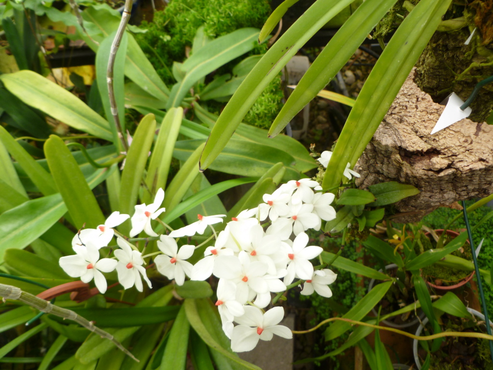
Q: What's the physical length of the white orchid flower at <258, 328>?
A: 27 mm, roughly.
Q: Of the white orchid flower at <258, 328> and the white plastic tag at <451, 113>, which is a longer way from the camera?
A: The white plastic tag.
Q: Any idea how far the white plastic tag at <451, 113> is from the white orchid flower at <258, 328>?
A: That's roughly 153 mm.
